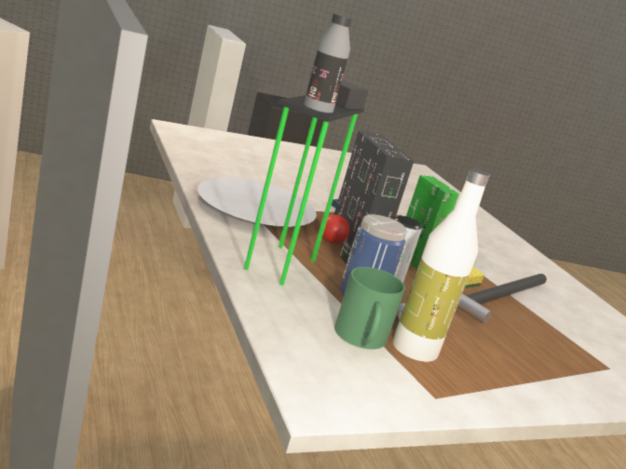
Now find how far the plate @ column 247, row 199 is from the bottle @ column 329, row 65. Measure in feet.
1.7 feet.
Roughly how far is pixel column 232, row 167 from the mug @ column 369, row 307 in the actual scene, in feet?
2.5 feet.
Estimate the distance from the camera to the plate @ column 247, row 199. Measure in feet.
4.8 feet.
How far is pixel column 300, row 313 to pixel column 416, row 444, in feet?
1.0 feet.
